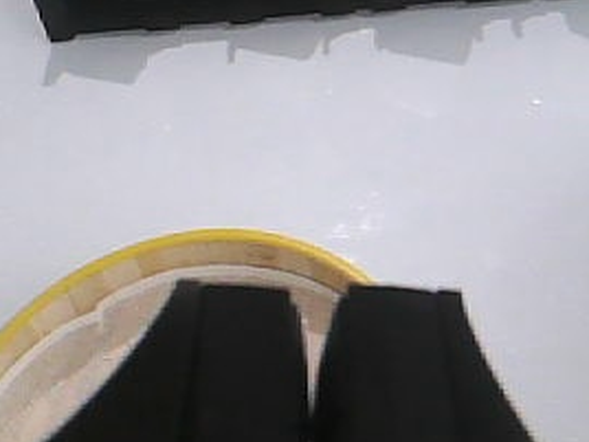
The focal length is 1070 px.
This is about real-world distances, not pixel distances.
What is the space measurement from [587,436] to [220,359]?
42.8 centimetres

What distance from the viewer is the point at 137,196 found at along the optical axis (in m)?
0.626

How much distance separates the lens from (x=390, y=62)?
0.664 m

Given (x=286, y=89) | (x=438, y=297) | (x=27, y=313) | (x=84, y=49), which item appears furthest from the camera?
(x=84, y=49)

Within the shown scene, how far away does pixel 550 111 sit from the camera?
0.621 m

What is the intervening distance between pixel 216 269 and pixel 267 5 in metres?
0.236

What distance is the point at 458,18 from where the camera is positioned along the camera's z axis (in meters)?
0.680

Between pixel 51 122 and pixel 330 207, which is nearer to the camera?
pixel 330 207

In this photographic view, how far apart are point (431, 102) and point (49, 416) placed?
0.283 meters

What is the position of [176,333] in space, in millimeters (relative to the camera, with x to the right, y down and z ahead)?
(-11, 11, 104)

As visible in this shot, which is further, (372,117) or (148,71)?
(148,71)

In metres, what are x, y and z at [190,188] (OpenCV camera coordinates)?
(-0.060, -0.019, 0.624)

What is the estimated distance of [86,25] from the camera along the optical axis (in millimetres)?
713

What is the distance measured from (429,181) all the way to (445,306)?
0.494 metres

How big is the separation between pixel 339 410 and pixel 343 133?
543 millimetres

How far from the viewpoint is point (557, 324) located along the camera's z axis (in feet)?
1.755

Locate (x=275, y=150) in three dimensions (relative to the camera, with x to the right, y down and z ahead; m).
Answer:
(-0.011, -0.041, 0.632)

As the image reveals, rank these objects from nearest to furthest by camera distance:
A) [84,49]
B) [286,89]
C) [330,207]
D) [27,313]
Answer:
[27,313] < [330,207] < [286,89] < [84,49]

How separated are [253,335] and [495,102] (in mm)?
547

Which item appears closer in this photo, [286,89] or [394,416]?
[394,416]

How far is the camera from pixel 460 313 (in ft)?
0.367

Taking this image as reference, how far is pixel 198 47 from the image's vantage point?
698mm

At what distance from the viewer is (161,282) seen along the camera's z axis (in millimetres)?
532
